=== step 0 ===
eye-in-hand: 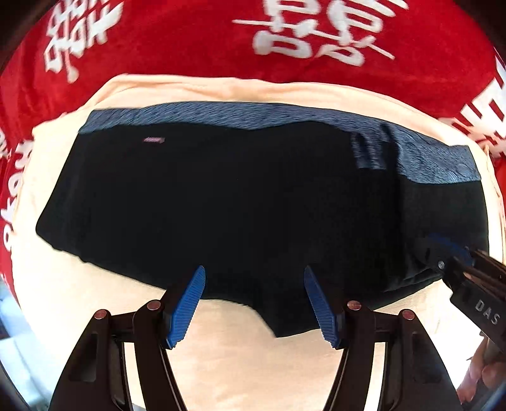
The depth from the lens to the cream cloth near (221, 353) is 15.5 cm.
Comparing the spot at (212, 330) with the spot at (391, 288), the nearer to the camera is the spot at (391, 288).
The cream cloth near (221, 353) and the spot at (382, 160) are 23.8 cm apart.
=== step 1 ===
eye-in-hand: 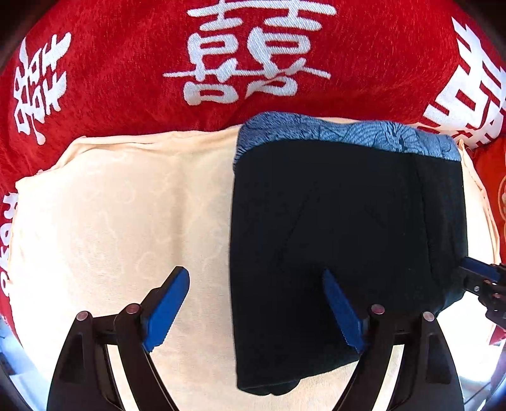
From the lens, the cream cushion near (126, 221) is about 20.2 cm away.
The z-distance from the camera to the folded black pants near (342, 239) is 11.7 cm.
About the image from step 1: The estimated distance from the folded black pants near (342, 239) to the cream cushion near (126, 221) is 23.0 cm.
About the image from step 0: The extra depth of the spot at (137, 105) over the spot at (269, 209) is 3.6 cm.
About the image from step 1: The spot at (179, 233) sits 20.5 cm from the camera.
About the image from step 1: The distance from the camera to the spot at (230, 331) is 17.3 cm.
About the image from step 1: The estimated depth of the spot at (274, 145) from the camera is 13.2 cm.
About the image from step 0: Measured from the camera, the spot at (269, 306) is 14.8 cm away.
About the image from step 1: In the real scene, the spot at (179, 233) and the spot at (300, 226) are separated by 14.2 cm, point to point.
